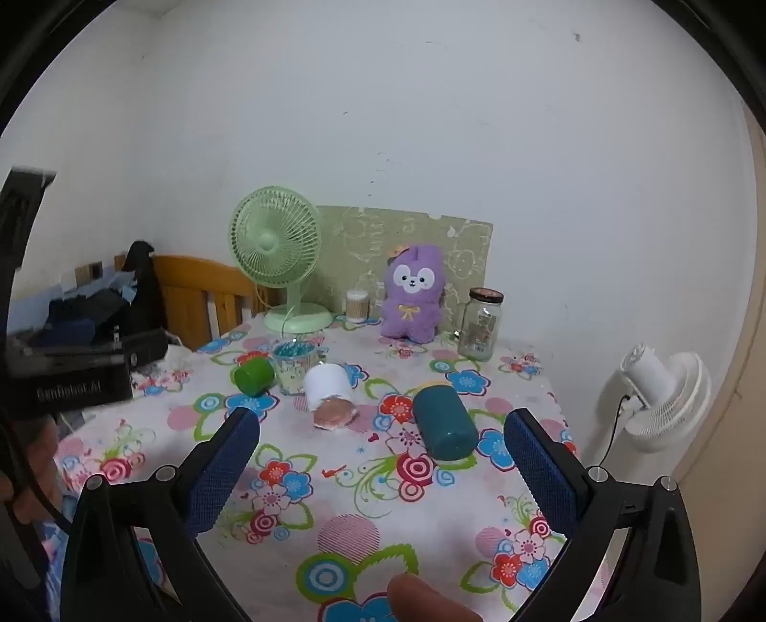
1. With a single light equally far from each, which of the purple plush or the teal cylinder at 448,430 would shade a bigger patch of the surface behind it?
The purple plush.
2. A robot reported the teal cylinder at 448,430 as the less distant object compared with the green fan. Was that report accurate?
Yes.
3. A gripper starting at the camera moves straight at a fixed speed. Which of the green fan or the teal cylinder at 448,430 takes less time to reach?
The teal cylinder.
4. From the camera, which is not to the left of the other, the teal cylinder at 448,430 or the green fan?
The teal cylinder.
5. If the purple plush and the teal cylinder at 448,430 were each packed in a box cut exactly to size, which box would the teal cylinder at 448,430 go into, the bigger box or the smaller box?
The smaller box.
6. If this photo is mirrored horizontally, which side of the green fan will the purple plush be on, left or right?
Left.
